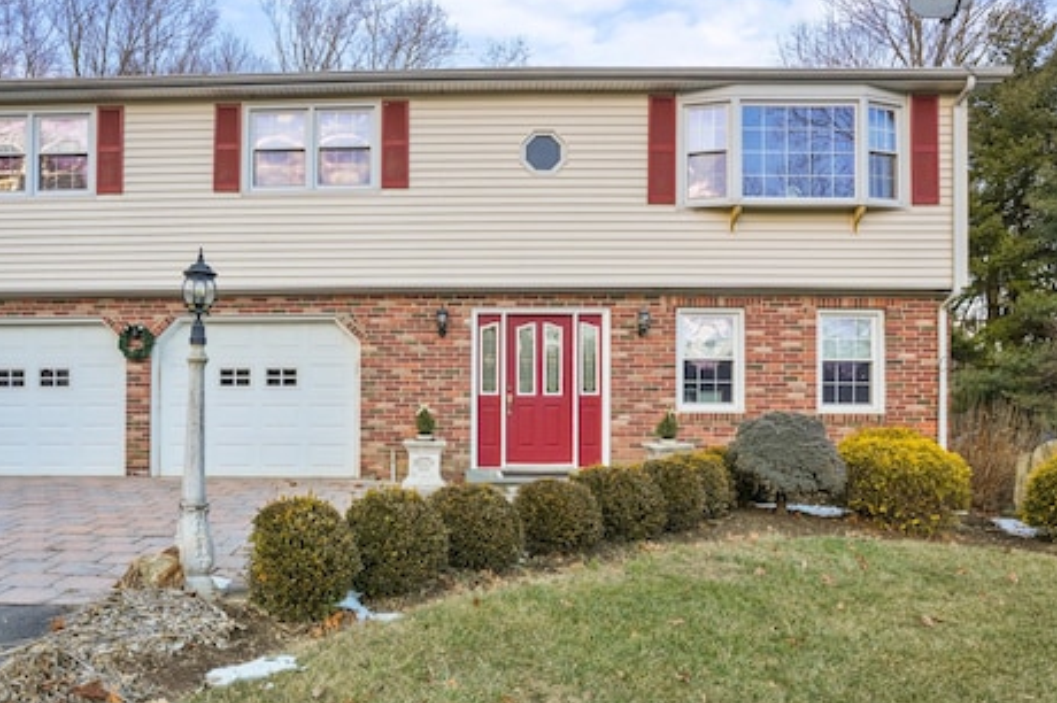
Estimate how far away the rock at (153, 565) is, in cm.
394.6
